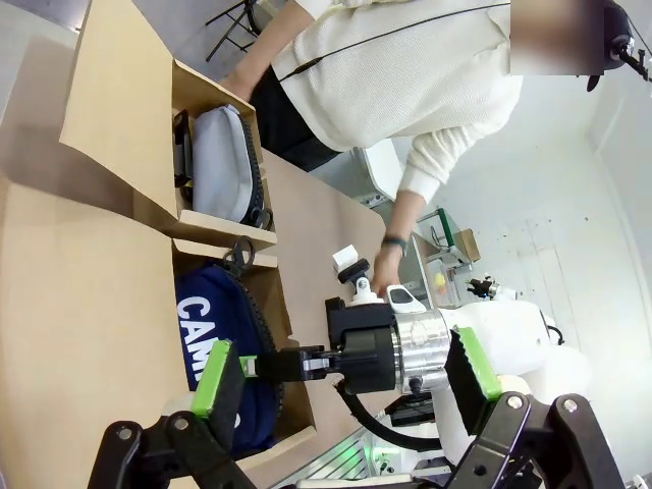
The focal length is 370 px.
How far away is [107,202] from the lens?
37.8cm

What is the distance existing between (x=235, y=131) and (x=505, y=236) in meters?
3.15

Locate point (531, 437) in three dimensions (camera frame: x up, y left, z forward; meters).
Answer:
(-0.052, -0.056, 0.081)

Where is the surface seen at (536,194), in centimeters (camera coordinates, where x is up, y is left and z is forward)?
(51.8, -194.7, 302.3)

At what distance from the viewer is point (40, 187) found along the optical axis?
304 mm

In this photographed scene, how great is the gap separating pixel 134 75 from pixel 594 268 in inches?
136.82

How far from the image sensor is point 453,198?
3.41 m

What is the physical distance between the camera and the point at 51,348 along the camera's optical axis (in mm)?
178

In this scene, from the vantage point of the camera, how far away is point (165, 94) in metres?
0.39

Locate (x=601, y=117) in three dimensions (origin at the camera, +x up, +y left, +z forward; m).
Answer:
(1.183, -2.460, 2.498)

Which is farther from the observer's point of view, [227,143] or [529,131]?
[529,131]

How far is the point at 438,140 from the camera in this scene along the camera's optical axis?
828 millimetres

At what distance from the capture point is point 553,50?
1.752 ft

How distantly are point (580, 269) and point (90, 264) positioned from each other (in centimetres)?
345.6

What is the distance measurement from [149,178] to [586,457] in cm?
36.0

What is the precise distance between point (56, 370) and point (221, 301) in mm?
224

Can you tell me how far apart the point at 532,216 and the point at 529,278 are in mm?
572

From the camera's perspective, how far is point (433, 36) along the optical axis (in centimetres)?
63.9

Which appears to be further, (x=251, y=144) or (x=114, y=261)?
(x=251, y=144)

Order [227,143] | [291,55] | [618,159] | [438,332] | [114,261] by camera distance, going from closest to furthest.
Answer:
[114,261], [438,332], [227,143], [291,55], [618,159]

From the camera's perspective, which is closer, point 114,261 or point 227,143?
point 114,261

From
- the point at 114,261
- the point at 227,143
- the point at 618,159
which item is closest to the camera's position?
the point at 114,261

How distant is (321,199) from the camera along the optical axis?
89.8 cm
